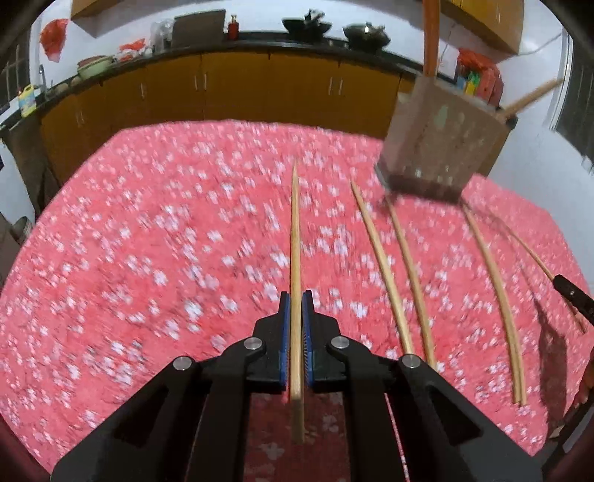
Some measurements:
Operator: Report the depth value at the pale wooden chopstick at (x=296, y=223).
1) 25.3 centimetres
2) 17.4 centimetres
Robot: 2
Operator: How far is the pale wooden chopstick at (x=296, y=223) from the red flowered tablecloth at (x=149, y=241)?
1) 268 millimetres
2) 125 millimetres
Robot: 2
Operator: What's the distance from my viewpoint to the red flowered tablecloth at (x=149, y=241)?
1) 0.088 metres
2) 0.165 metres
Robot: 2
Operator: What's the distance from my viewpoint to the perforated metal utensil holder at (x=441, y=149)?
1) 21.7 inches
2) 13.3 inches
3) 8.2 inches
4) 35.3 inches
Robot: 3
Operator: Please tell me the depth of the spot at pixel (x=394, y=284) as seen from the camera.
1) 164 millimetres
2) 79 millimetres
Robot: 1
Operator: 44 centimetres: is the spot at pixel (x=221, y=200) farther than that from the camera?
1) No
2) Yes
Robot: 1
